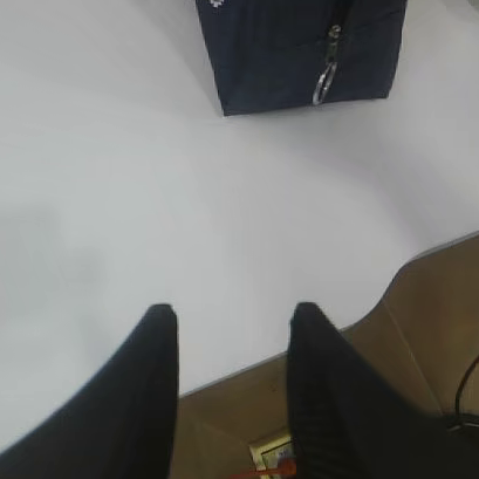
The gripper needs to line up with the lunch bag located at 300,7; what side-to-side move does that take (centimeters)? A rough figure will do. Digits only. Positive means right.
+4
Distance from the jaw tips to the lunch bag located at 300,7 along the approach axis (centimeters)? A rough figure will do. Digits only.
25
